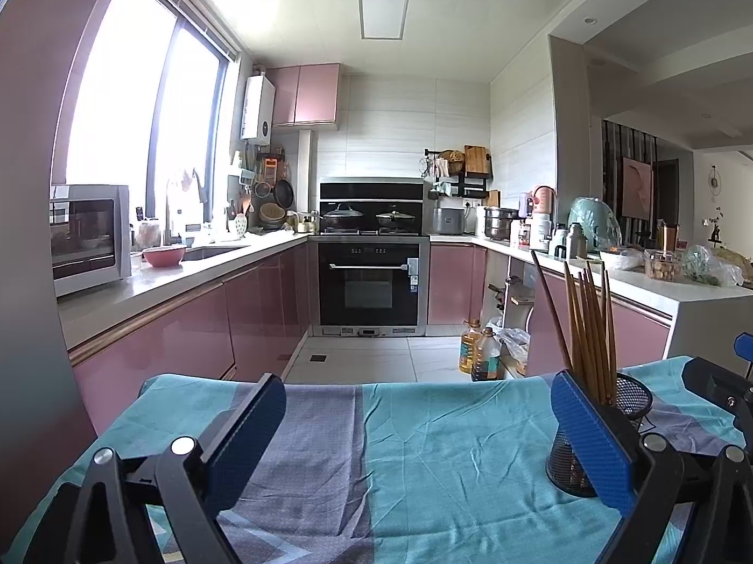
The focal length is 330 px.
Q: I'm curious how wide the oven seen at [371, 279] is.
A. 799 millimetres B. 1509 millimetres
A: A
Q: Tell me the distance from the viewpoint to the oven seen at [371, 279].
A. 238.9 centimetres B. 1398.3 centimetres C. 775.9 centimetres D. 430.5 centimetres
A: A
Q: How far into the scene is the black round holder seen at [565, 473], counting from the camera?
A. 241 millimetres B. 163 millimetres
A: A
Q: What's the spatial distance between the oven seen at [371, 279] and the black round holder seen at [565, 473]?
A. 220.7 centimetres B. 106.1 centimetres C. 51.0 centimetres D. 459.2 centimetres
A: A
